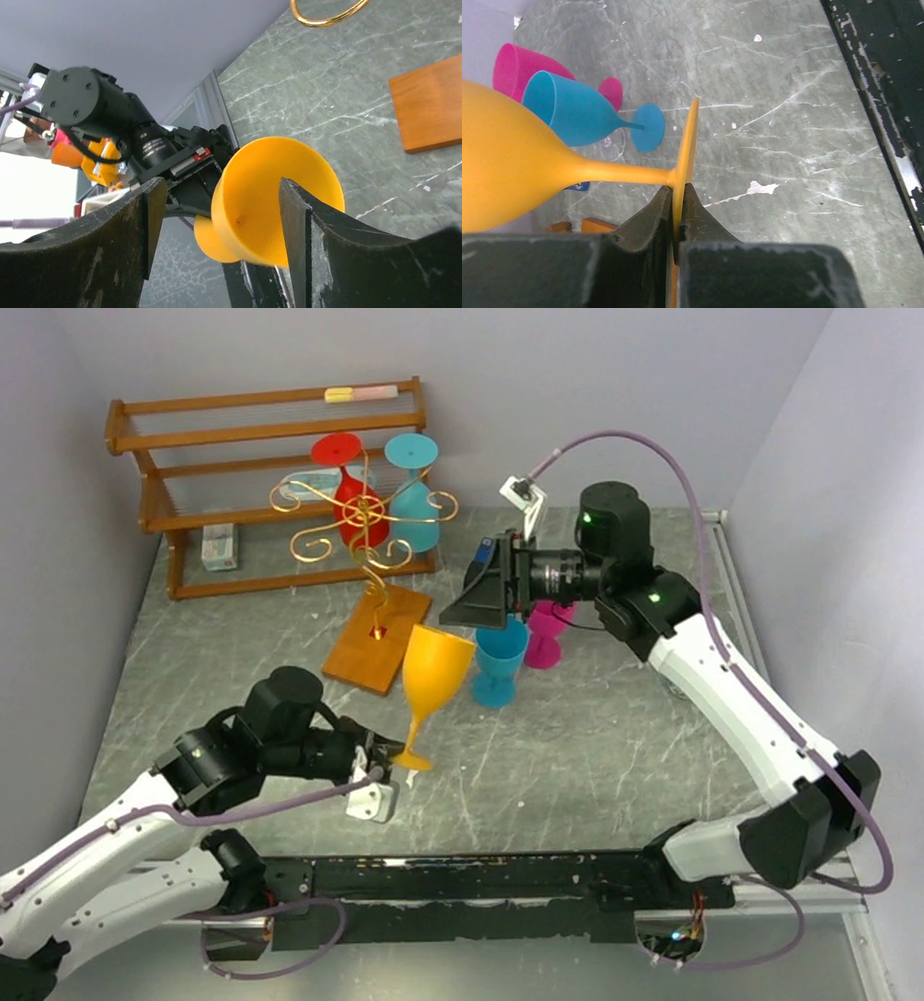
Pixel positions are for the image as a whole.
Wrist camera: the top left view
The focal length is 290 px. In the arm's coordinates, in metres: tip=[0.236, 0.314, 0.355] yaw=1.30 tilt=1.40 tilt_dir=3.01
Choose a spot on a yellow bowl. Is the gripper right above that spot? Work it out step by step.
Yellow bowl: pixel (266, 194)
Where the gripper would land: (401, 250)
Error right in the picture ≈ -0.038 m
Error up in the picture ≈ 0.024 m
Picture right, in the arm's axes = (cos(yaw), sin(yaw)) = (cos(1.30), sin(1.30)) = (0.267, 0.964)
Picture up, in the arm's axes = (-sin(yaw), cos(yaw)) = (-0.964, 0.267)
Move = error right × picture right + error up × picture up = -0.038 × (0.267, 0.964) + 0.024 × (-0.964, 0.267) = (-0.033, -0.030) m
New position = tip + move = (0.236, 0.314) + (-0.033, -0.030) = (0.203, 0.284) m
Length of the move = √((-0.033)² + (-0.030)²) = 0.045 m
Lined up (within 0.02 m)? 0.045 ≥ 0.02, so no
